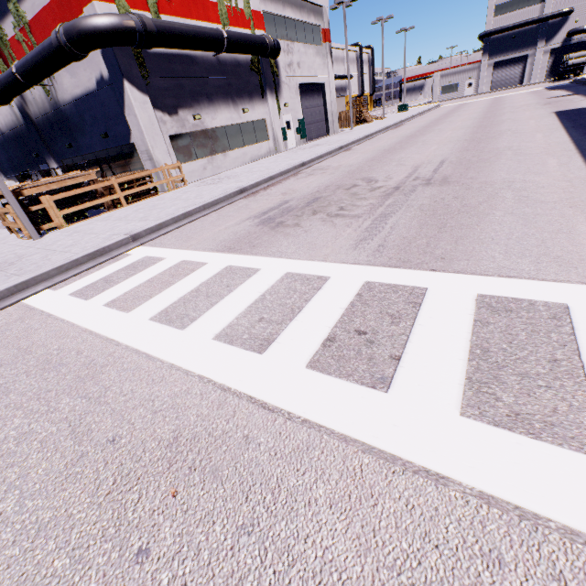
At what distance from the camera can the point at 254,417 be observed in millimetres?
2639

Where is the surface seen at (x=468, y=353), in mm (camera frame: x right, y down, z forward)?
(1694, 588, 2830)

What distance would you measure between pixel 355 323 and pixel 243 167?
17.3 m

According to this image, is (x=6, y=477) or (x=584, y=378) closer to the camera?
(x=584, y=378)

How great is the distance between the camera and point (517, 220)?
520 centimetres

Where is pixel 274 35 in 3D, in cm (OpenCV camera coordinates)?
(-138, -1893, 2152)

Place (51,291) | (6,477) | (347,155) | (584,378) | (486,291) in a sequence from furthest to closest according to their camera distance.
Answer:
(347,155)
(51,291)
(486,291)
(6,477)
(584,378)

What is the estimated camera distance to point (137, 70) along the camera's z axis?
1362 centimetres

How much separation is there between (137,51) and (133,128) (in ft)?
10.6

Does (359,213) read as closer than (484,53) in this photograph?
Yes

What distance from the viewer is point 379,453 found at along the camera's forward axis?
2.18 meters

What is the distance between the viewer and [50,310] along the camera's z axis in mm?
5441

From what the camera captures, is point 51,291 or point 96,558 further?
point 51,291

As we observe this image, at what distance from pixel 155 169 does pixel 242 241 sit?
9788mm

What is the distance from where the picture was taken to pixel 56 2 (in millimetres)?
13172

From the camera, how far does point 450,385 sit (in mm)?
2568

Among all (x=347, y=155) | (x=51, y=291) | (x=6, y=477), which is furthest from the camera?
(x=347, y=155)

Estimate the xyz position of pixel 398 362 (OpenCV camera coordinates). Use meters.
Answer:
(1.05, 0.68, 2.90)

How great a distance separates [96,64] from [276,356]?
18083 mm

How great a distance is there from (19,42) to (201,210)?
55.1 feet

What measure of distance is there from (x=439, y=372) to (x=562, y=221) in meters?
4.26

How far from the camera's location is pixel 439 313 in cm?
342

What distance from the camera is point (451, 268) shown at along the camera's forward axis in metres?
4.21
